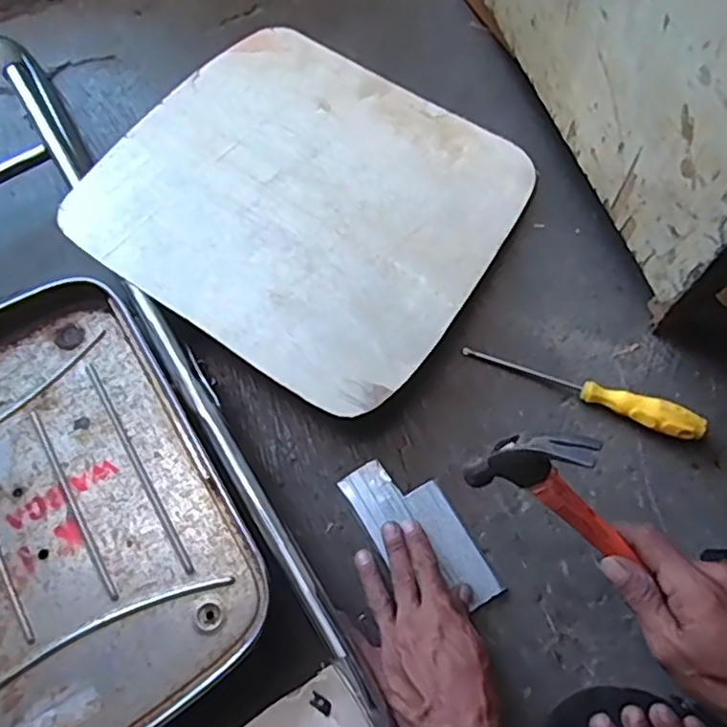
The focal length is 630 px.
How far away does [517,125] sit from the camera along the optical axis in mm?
671

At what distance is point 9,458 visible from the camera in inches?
21.45

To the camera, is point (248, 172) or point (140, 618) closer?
point (140, 618)

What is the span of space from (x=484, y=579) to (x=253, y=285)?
0.331 meters

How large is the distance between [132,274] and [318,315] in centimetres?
17.4

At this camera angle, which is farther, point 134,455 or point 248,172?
point 248,172

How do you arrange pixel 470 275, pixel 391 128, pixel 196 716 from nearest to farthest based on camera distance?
pixel 196 716
pixel 470 275
pixel 391 128

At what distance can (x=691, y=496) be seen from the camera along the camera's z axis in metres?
0.557

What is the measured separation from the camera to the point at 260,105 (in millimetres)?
669

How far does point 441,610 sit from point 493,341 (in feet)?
0.835

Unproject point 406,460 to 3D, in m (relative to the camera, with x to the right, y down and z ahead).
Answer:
(0.039, 0.089, 0.576)

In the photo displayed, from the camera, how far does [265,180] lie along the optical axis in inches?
24.93

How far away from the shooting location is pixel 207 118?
0.654 m

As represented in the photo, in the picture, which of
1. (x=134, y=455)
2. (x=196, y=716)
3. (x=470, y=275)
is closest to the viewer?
(x=196, y=716)

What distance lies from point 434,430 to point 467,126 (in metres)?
0.333

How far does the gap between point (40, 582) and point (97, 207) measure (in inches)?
13.52

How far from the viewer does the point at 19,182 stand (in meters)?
0.694

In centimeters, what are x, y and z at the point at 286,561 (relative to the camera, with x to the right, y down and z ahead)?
(-6.0, 15.3, 48.7)

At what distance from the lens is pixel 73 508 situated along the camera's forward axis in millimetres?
525

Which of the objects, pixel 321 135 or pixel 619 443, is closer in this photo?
pixel 619 443

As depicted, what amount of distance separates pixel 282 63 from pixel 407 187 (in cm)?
21.1

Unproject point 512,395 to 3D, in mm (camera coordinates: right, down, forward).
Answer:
(139, 30, 589)

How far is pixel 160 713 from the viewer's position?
1.540 feet
